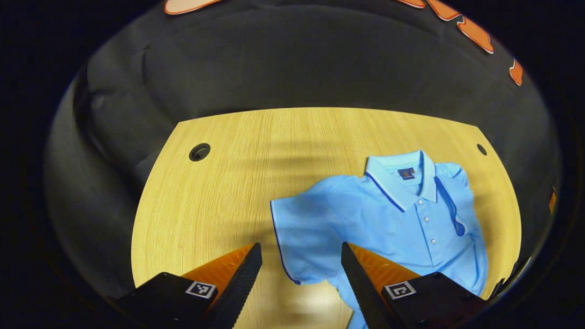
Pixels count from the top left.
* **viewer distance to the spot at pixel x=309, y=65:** 28.8 centimeters
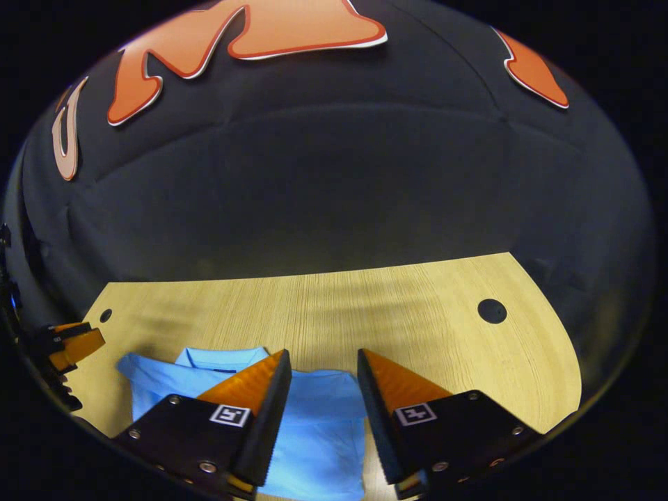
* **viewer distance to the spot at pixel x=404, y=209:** 26.4 centimeters
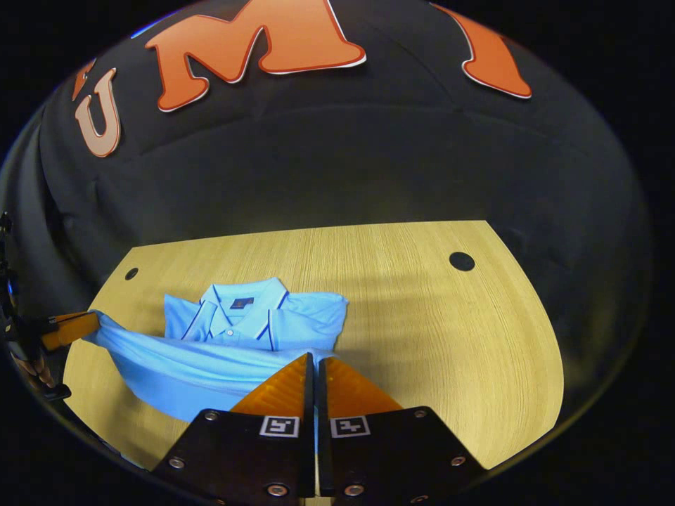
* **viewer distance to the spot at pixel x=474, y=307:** 29.7 centimeters
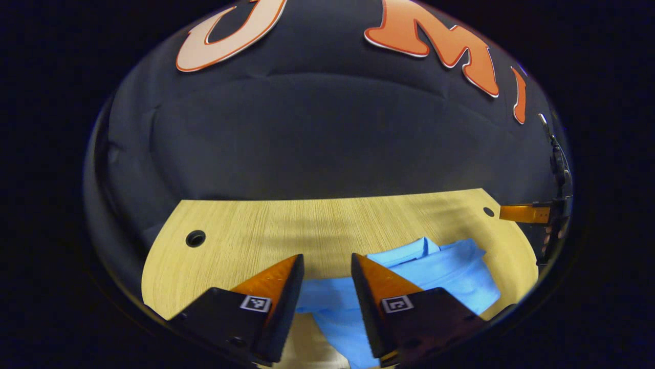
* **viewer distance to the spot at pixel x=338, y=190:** 37.8 centimeters
